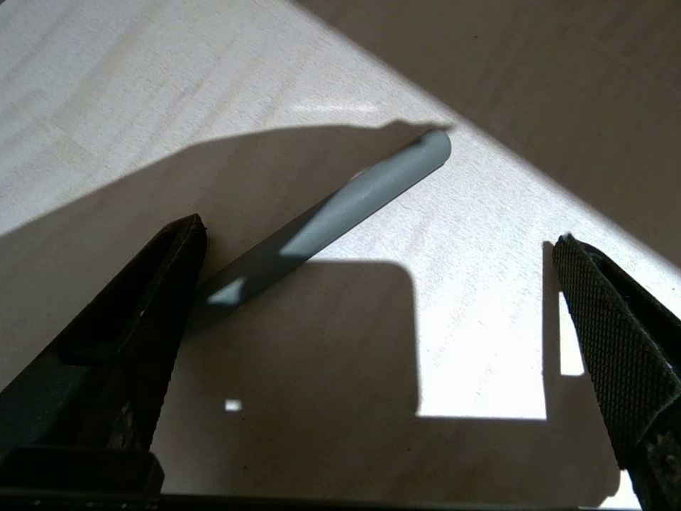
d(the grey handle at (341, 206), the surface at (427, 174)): 1.1 inches
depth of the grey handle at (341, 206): 5.0 inches
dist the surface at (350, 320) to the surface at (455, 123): 2.7 inches
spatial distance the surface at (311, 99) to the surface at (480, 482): 4.7 inches
